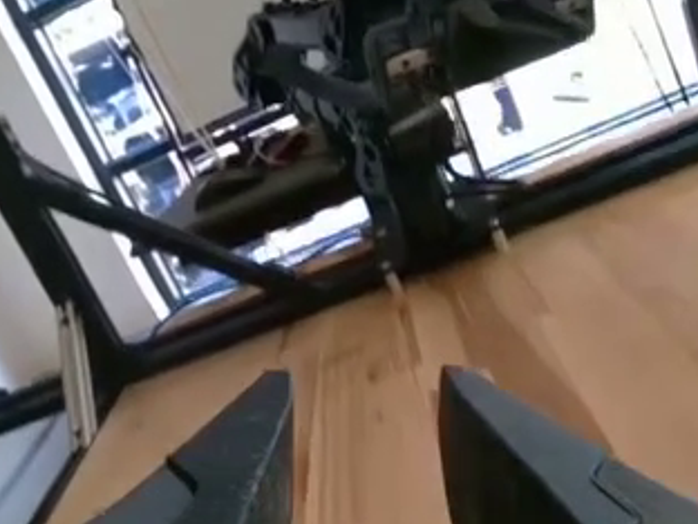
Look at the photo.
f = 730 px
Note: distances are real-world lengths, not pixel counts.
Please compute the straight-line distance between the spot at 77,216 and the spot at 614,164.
0.52 m

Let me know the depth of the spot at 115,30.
3.31 m

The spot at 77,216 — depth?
0.69 m

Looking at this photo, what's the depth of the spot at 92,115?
3.44 m

